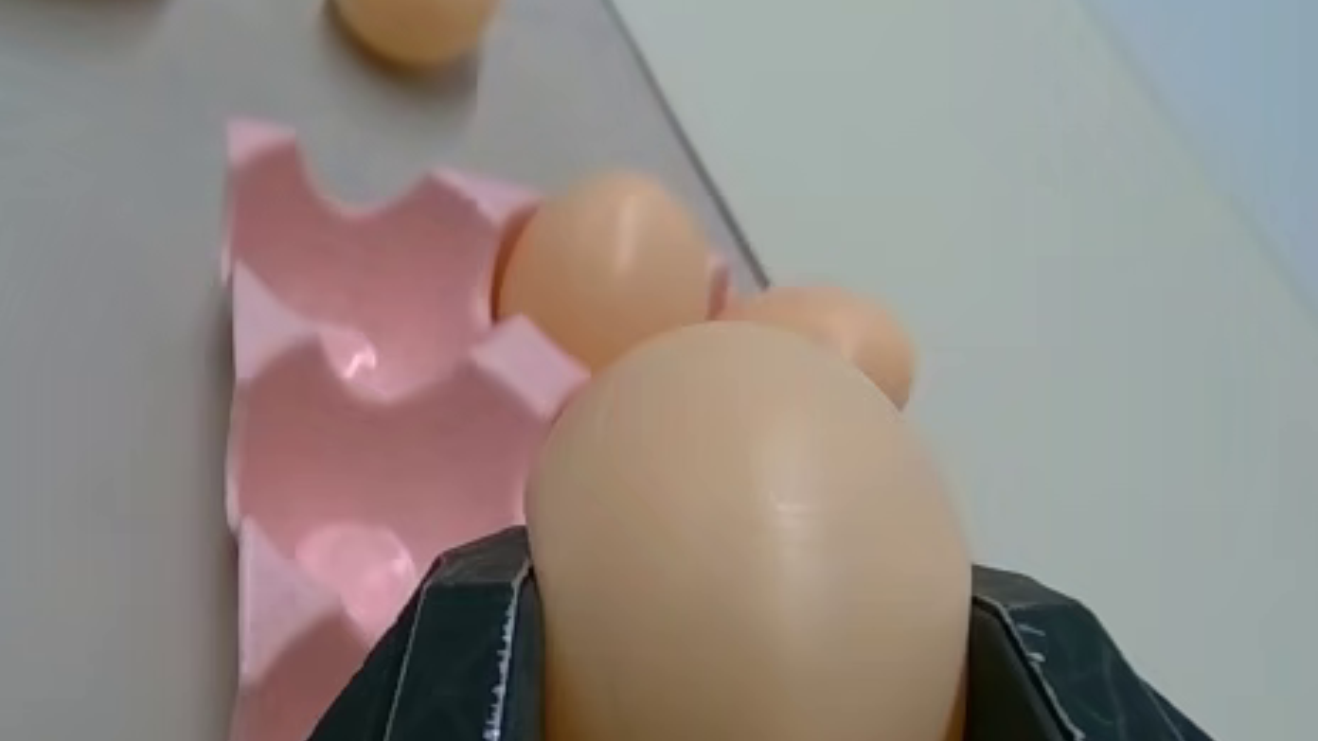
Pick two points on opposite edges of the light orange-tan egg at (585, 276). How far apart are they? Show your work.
True size: about 4.1 cm
Opposite edges: (505, 314), (695, 225)
Size in the image = sqrt((695 - 505)^2 + (314 - 225)^2) = 210 px
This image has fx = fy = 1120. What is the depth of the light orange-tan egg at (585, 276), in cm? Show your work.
Distance = focal length * true size / size in the image = 1120 * 4.1 / 210 = 21.9 cm
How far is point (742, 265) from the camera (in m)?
0.305
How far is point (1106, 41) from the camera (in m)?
0.578
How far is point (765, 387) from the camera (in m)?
0.086
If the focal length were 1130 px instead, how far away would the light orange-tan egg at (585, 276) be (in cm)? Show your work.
Distance = focal length * true size / size in the image = 1130 * 4.1 / 210 = 22.1 cm
